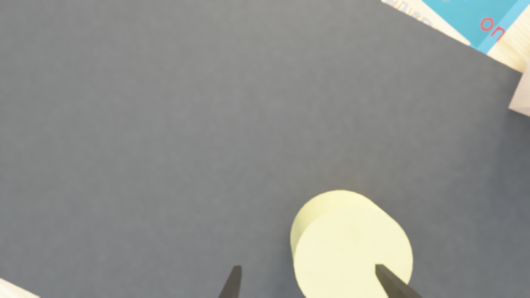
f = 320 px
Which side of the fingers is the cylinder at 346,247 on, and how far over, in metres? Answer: Right 0.022 m
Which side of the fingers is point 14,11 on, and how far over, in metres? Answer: Left 0.173 m
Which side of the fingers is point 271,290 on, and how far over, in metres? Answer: Left 0.018 m
